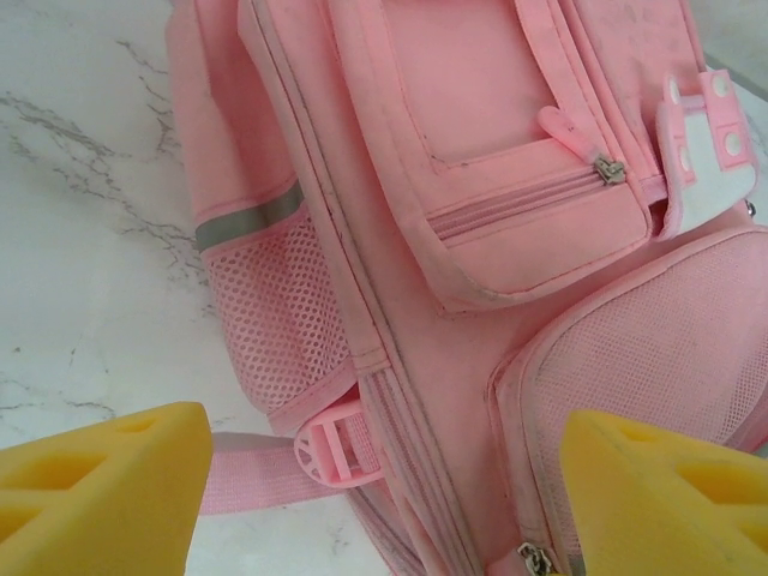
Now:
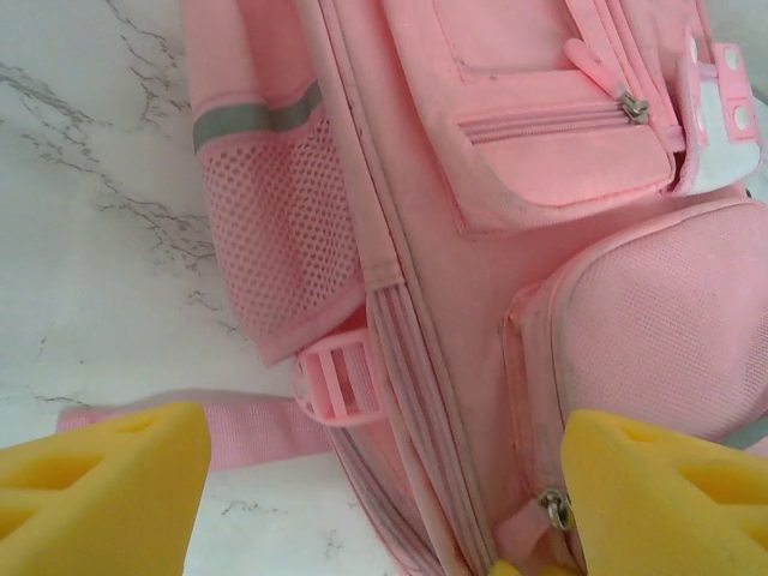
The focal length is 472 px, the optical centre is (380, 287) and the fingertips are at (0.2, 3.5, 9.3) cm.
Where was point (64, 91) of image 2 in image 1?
[89, 129]
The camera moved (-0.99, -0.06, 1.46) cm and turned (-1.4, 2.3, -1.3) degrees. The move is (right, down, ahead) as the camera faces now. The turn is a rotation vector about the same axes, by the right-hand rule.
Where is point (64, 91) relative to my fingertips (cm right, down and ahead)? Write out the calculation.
Same point in image 1: (89, 129)
Lens distortion: small
Corrected for the turn = (89, 129) rotated by (1.4, -2.3, 1.3) degrees = (63, 105)
Parallax in y = 105 - 91 = 14 px
Pixels from centre = 105 - 287 = -182 px
Depth = (focal length * move down - pixels from centre * move ahead) / parallax = (472 * (-0.06) - (-182) * 1.46) / 14 = (-28.32 - (-265.72)) / 14 = 237.4 / 14 = 17.0 cm
Right of the camera ~ -11.5 cm
Down from the camera ~ -7.2 cm
From the fingertips = (right, down, depth) - fingertips = (-11.5, -7.2, 17.0) - (0.2, 3.5, 9.3) = (-11.7, -10.7, 7.7) cm
Would the fingertips close on that exact spot? no
